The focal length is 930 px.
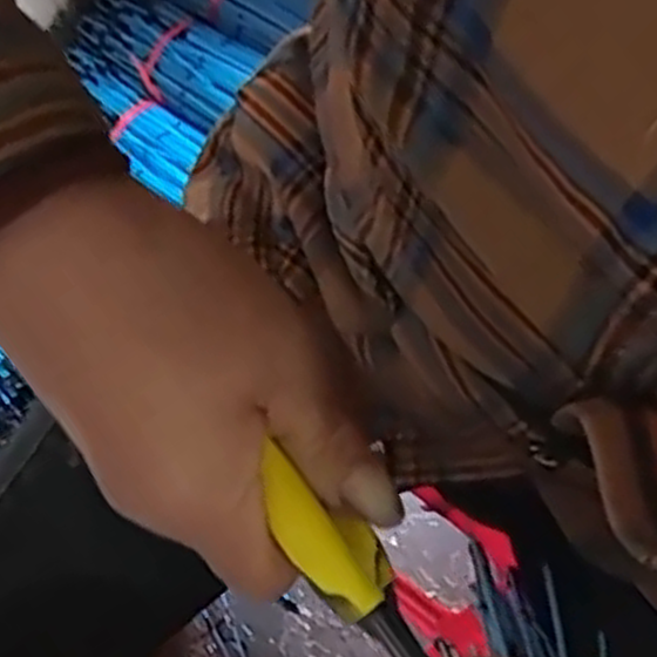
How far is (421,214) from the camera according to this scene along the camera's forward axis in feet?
0.974

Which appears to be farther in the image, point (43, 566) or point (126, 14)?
point (126, 14)

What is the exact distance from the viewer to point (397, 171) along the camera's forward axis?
29.4 centimetres

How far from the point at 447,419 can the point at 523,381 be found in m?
0.082

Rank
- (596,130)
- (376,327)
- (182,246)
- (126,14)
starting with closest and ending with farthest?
1. (596,130)
2. (182,246)
3. (376,327)
4. (126,14)

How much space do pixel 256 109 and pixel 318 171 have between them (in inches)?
2.05

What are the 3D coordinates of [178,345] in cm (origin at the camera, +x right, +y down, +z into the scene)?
(-3.3, 0.4, 20.2)

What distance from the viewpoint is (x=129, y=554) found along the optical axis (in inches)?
16.89

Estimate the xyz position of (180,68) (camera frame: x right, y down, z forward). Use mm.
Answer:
(-170, -291, 1067)

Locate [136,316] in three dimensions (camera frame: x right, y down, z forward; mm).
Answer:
(-42, -3, 199)

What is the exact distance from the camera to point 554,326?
10.47 inches

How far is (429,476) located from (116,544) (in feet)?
0.495

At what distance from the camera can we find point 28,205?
194 millimetres

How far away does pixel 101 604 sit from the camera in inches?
16.84

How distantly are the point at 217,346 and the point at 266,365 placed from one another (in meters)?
0.013

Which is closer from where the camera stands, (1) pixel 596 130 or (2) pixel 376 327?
(1) pixel 596 130

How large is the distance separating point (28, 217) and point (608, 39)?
11.7 centimetres

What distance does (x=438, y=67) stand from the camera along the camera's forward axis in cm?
22.4

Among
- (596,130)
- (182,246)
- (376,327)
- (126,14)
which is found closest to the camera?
(596,130)

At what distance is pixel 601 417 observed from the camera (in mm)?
269

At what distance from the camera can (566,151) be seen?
20.2cm

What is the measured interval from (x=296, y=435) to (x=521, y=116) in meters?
0.088

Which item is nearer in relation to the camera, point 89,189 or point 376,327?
point 89,189
